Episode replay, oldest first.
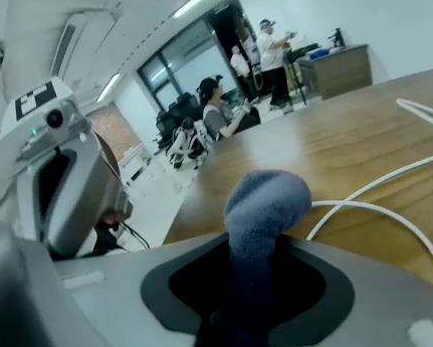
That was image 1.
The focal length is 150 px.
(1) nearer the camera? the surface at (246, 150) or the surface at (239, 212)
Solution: The surface at (239, 212), I think.
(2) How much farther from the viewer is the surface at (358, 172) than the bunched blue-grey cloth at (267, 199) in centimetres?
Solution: Around 2.8 centimeters deeper.
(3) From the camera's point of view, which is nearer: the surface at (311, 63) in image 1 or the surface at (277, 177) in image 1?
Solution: I'd say the surface at (277, 177) in image 1.
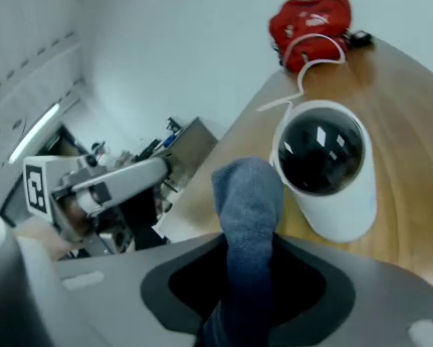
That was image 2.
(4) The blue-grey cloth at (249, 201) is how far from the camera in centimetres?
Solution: Looks like 9.4 centimeters.
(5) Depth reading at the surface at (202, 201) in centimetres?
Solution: Roughly 33.4 centimeters from the viewpoint.
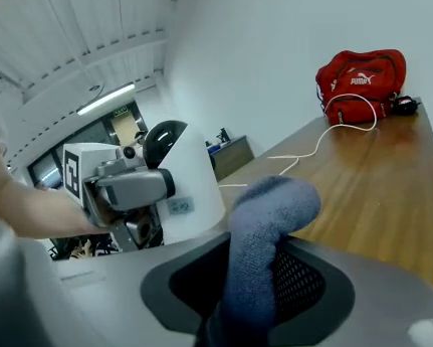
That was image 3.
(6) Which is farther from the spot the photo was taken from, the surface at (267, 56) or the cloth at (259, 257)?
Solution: That's the surface at (267, 56).
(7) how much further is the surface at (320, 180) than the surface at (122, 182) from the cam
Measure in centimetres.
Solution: The surface at (320, 180) is farther by 13.4 centimeters.
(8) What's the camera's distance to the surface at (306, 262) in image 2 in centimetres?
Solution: Maybe 5.9 centimeters.
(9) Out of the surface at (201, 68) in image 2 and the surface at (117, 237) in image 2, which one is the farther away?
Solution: It's the surface at (201, 68) in image 2.
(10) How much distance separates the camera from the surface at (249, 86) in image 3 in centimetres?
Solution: The camera is 125.3 centimeters from the surface at (249, 86) in image 3.
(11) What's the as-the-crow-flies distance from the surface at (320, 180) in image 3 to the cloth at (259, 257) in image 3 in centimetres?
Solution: roughly 26.6 centimeters
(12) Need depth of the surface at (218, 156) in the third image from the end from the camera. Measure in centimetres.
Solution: 35.7 centimeters from the camera.
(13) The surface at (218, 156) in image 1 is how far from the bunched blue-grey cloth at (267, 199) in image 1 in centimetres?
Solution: Looks like 27.1 centimeters.
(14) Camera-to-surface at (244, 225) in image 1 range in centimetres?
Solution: It's roughly 8.7 centimeters from the lens.
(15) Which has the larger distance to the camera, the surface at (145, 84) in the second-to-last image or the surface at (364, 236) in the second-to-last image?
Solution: Farther: the surface at (145, 84) in the second-to-last image
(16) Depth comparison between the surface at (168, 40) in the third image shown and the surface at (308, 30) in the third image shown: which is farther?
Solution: The surface at (168, 40) in the third image shown sits farther back.
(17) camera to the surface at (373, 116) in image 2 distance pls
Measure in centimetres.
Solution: The camera is 14.4 centimeters from the surface at (373, 116) in image 2.
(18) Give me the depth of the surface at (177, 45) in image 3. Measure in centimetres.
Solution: I'd say 207.7 centimeters.
